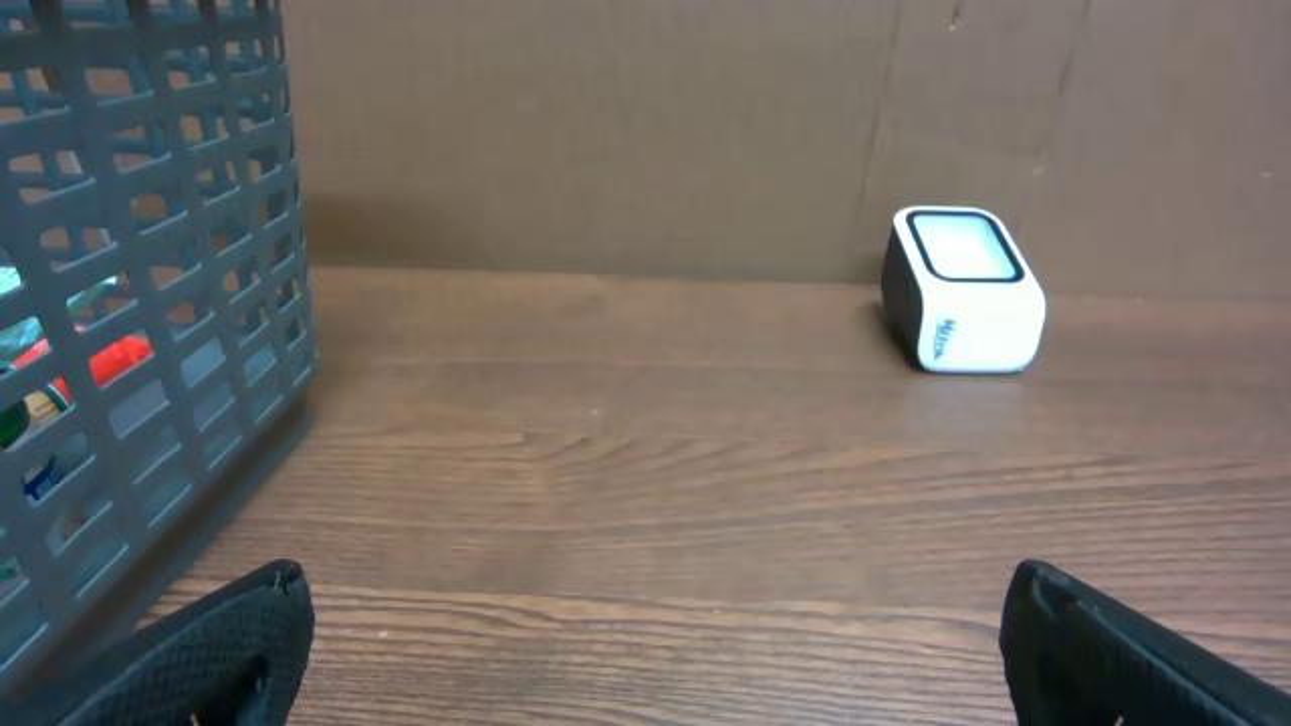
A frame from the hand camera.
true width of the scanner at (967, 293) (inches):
4.5
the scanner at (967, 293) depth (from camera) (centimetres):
45.8
